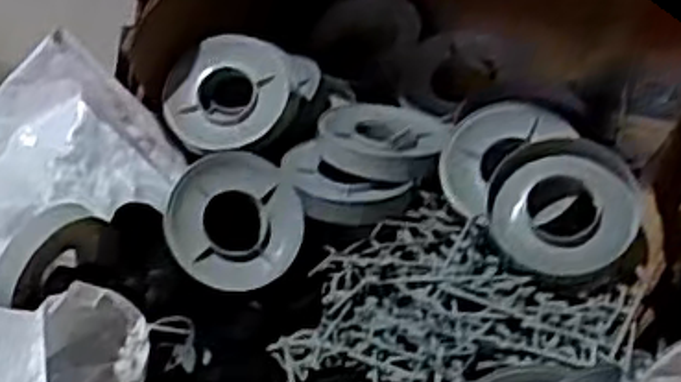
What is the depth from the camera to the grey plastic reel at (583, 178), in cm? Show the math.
Opposite edges: (487, 208), (643, 208)
True size across the view ≈ 17.1 cm
Apparent size = 643 - 487 = 156 px
Focal length ≈ 1100 px
Depth = focal length * true size / apparent size = 1100 * 17.1 / 156 = 120.6 cm
